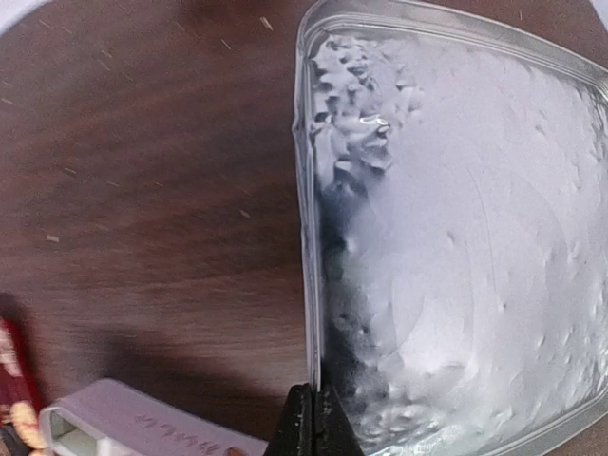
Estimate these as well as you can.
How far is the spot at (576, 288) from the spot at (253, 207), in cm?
21.8 centimeters
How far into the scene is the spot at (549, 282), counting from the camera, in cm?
15.5 centimeters
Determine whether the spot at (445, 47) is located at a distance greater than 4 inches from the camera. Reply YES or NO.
YES
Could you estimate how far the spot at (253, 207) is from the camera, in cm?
19.6 centimeters
